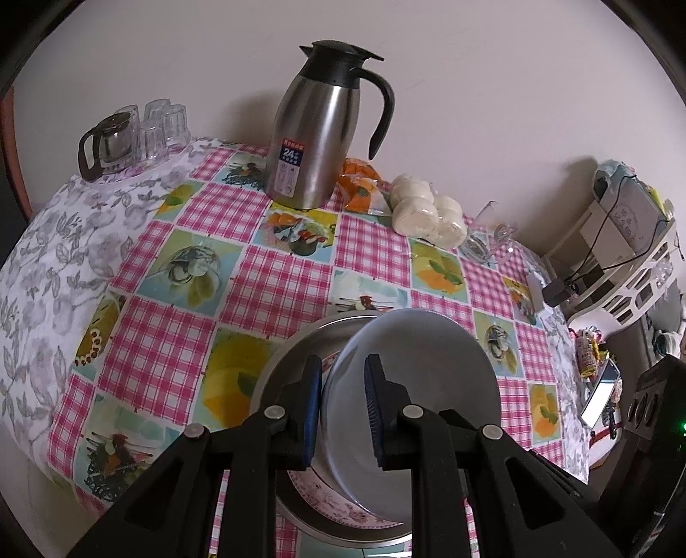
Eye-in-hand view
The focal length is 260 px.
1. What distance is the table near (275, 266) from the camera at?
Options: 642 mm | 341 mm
341 mm
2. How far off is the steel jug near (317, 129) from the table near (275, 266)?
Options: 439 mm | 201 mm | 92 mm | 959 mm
201 mm
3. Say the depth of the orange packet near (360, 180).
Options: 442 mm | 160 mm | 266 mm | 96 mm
442 mm
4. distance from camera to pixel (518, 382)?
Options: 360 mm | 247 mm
360 mm
